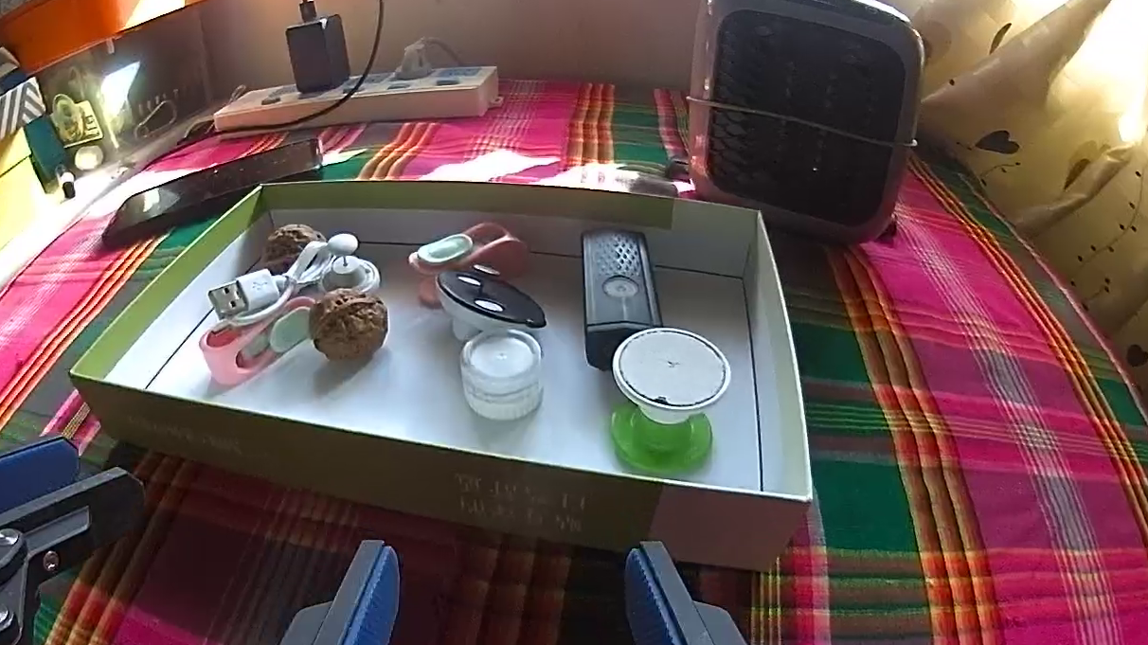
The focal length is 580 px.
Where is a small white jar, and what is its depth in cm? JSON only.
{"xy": [502, 361], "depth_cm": 18.5}
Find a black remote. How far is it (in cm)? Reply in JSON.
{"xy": [618, 271], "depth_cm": 20.7}
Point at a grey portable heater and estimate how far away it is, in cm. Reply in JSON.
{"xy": [807, 75], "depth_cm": 21.1}
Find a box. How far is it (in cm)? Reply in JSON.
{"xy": [286, 438], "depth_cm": 15.2}
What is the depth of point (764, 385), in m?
0.183
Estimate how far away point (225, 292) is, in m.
0.199
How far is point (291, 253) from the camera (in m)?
0.233
